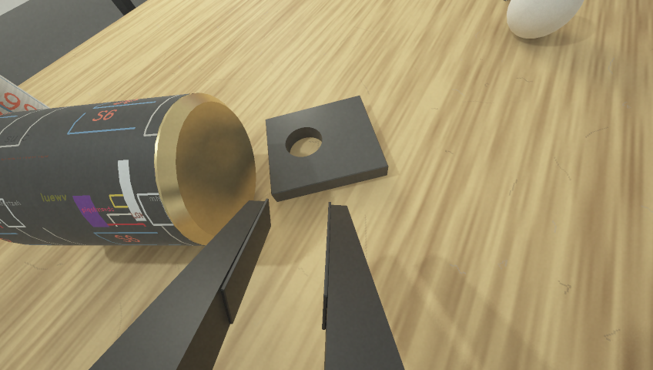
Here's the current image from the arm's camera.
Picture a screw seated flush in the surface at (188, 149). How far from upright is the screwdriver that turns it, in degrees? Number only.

90

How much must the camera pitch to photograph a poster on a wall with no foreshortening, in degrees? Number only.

60

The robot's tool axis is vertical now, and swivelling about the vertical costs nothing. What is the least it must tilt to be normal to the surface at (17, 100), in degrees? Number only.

89

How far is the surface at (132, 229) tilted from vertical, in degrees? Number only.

18

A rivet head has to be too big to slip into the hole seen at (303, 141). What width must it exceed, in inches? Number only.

1.0

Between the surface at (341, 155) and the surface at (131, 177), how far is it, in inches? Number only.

4.0

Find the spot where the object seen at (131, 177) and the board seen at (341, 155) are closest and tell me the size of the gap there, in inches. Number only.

0.3

